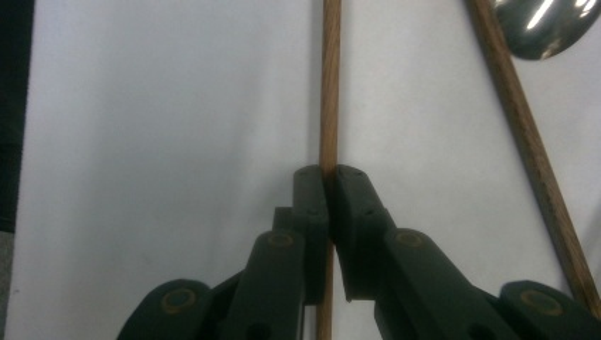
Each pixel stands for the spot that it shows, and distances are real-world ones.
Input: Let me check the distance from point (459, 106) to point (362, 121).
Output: It comes to 36 millimeters.
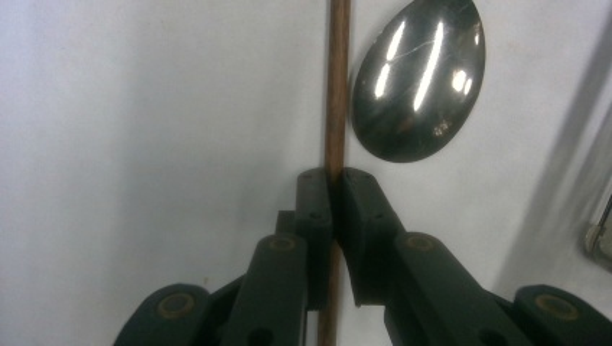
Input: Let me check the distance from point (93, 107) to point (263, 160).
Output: It comes to 59 millimeters.
